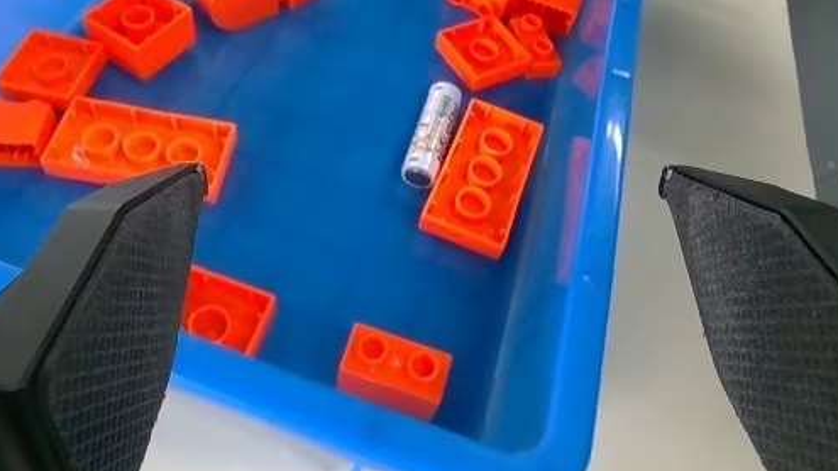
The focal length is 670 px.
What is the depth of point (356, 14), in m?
0.294
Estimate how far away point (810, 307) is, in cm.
6.8
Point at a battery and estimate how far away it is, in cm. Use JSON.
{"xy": [439, 112], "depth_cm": 24.8}
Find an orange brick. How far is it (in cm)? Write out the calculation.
Position in the image: (395, 371)
Opposite edges: (345, 355), (444, 389)
Size in the image = √((444 − 345)² + (389 − 355)²) = 105 px
Physical size ≈ 2.9 cm
Distance from the camera = focal length × physical size / size in the image = 670 × 2.9 / 105 = 18.5 cm
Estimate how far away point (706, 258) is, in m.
0.090
